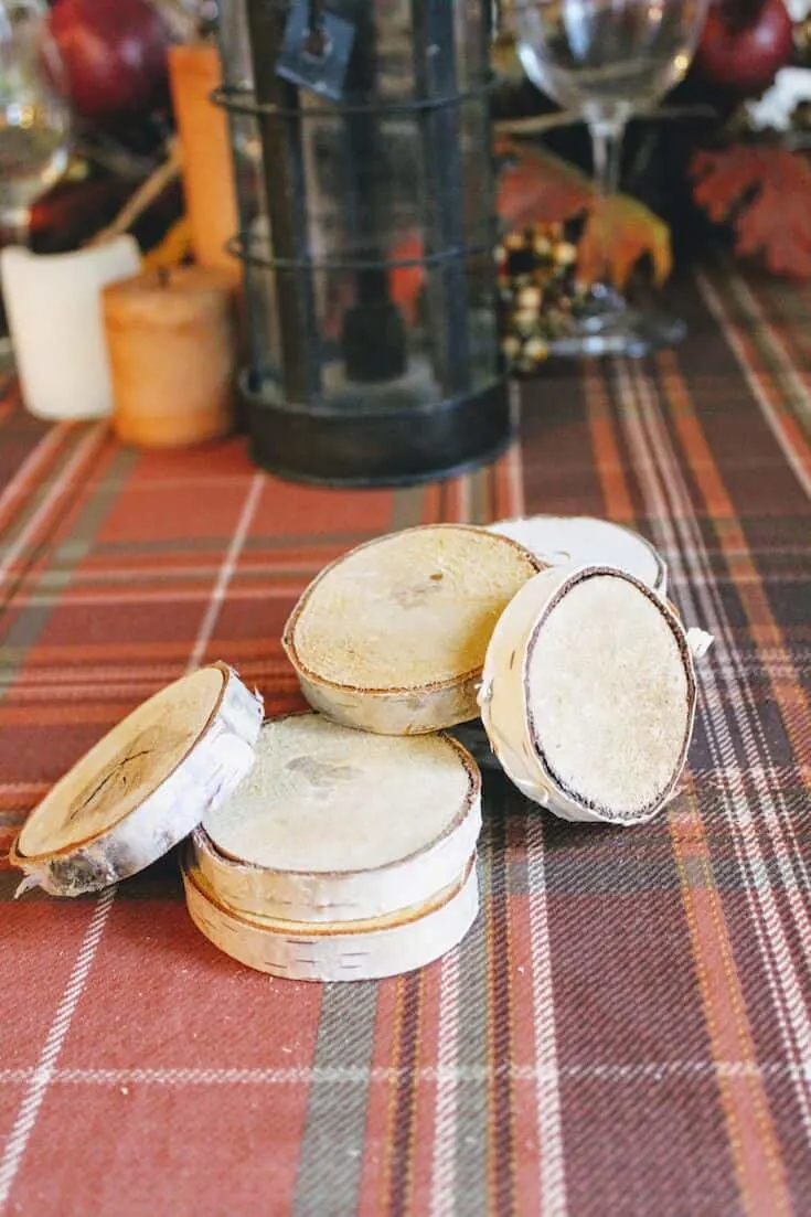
From this photo, how wide is the wine glass stem near (606, 189)?
Answer: 1.0cm
Depth to the tan pillar candle near (203, 152), please.
Answer: 92.1cm
real length of the wine glass stem near (606, 189)?
Answer: 8.8cm
Find the distance between the wine glass stem near (606, 189) and the tan pillar candle near (203, 152).
Answer: 19.1cm
